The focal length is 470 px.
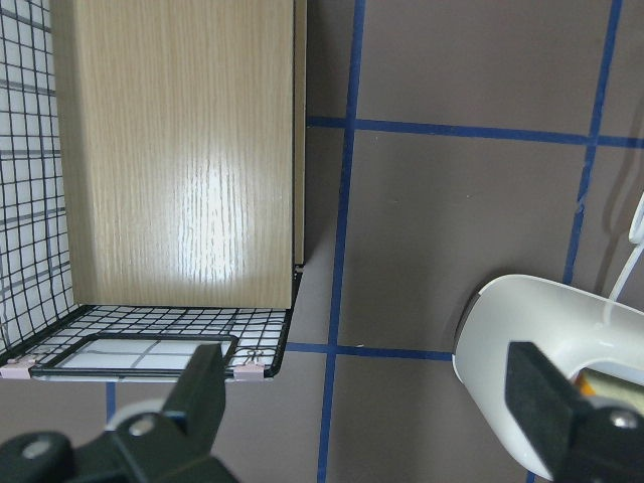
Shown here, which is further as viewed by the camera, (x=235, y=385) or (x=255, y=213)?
(x=235, y=385)

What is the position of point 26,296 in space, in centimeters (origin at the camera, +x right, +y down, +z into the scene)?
(-26.6, 4.9, 41.2)

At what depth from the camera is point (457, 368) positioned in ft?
1.578

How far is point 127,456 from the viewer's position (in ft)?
0.307

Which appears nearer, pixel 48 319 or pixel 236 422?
pixel 48 319

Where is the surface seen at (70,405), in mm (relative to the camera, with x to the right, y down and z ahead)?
(-278, 179, 505)

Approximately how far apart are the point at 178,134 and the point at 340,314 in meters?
0.242

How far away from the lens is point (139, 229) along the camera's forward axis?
396 mm

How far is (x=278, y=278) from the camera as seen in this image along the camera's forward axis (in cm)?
41.2

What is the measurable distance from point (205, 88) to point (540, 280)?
14.69 inches

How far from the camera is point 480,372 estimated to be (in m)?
0.416

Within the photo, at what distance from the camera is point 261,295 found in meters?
0.413

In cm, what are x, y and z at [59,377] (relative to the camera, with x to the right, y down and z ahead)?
(-18.2, 9.4, 31.8)

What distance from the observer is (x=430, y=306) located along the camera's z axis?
49.3 cm

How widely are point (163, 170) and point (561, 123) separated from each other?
388 mm

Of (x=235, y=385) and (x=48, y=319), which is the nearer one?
(x=48, y=319)

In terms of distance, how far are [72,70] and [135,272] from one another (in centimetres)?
17.3

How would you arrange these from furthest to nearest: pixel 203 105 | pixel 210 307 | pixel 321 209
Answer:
pixel 321 209, pixel 210 307, pixel 203 105

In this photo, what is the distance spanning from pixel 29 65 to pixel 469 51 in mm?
403

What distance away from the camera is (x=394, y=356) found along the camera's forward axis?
501 millimetres

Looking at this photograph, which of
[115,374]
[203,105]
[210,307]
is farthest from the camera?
[210,307]

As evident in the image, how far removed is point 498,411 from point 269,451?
0.263 m

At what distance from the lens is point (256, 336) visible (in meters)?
0.361
